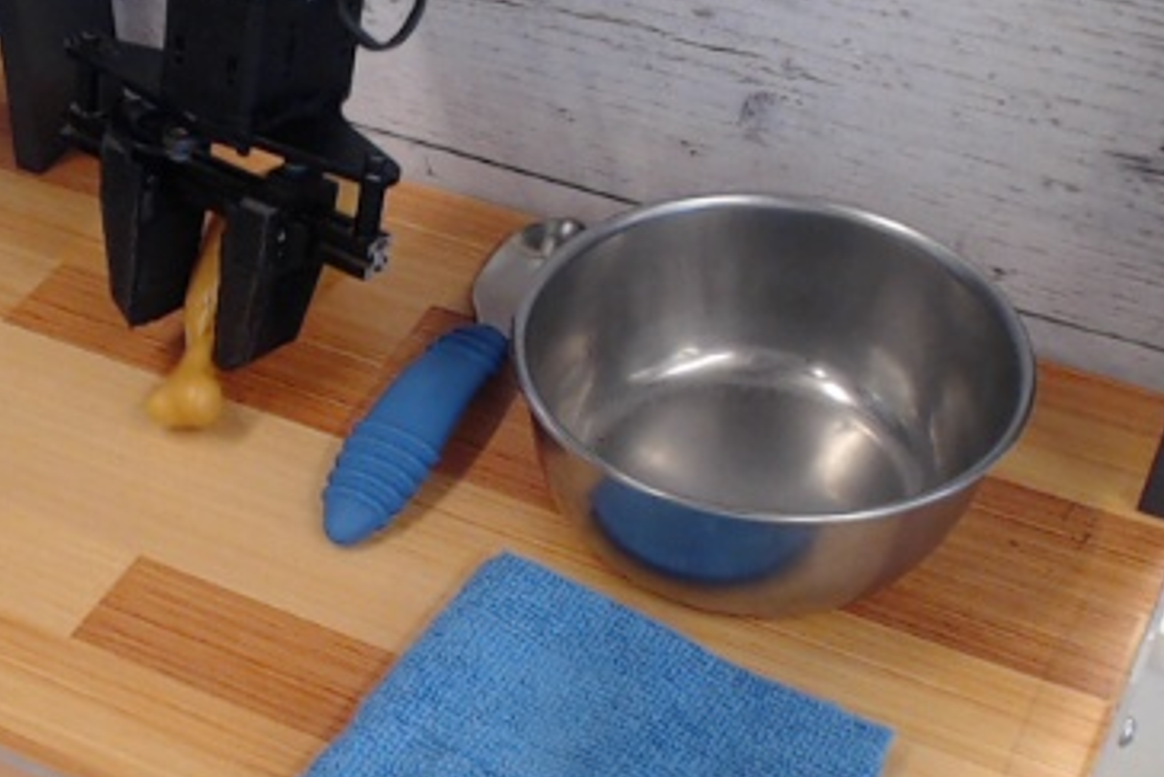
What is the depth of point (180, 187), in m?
0.500
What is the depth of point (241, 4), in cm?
45.6
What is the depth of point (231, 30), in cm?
46.1
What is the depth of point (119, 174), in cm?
49.8
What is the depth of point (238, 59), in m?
0.463
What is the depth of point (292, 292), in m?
0.511
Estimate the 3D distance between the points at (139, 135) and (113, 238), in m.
0.029
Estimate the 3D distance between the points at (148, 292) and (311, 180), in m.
0.066
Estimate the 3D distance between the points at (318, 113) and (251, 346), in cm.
6.1
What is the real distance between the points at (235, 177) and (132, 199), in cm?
2.8
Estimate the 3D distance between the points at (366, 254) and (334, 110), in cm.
4.2
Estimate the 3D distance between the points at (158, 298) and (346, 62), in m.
0.082
